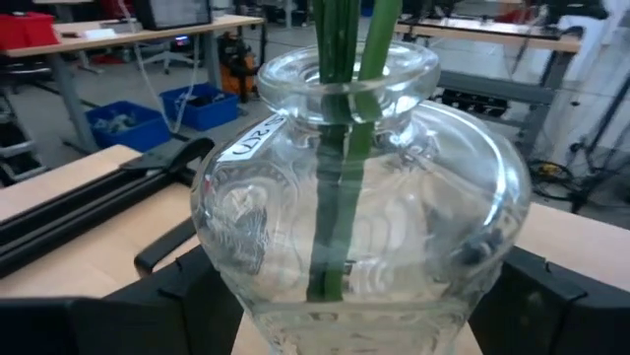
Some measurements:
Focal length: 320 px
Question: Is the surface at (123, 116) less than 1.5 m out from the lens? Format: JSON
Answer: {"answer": false}

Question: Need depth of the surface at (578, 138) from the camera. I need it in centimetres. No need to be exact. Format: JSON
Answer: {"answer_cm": 225}

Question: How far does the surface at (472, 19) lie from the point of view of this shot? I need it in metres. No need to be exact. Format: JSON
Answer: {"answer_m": 2.23}

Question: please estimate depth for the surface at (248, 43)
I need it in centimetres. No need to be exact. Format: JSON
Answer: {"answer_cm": 315}

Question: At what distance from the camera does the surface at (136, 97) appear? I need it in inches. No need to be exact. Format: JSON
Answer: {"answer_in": 115}

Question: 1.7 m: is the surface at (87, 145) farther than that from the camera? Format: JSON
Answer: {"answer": true}

